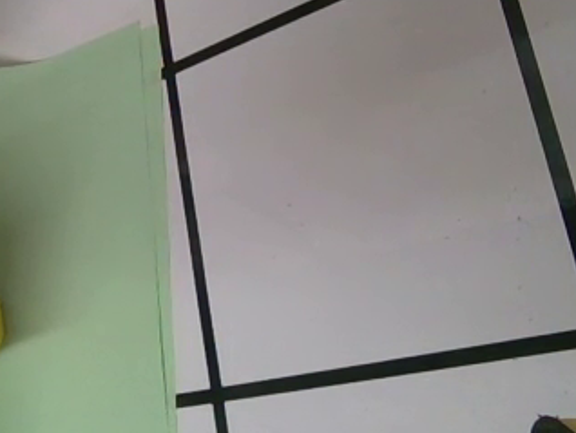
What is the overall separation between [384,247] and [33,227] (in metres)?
0.128

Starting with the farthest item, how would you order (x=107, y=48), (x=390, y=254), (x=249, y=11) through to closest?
(x=107, y=48) > (x=249, y=11) > (x=390, y=254)

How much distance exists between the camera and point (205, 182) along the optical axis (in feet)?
0.692

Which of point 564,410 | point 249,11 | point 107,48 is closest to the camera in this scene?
point 564,410

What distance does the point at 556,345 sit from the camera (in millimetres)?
163

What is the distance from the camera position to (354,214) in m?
0.188

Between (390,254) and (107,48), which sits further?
(107,48)

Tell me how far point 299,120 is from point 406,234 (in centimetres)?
4.4

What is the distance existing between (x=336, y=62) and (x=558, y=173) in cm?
6.4

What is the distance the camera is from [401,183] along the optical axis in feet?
0.601

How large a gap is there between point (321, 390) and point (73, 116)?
0.126 m

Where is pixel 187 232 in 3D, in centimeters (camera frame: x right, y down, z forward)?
(-3.0, 0.5, 21.2)

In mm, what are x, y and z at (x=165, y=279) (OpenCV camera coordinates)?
(-37, 19, 214)

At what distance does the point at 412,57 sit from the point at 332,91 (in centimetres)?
2.3

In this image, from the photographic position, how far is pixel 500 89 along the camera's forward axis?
175mm

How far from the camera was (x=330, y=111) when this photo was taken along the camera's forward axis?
19.5 centimetres

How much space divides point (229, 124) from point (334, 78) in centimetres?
3.4

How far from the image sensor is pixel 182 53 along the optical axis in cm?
22.1

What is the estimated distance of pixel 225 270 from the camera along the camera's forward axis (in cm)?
20.4

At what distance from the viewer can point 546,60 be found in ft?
0.560

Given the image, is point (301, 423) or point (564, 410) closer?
point (564, 410)

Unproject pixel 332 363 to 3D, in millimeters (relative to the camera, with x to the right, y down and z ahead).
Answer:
(11, 37, 186)

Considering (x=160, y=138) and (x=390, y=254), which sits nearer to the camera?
(x=390, y=254)
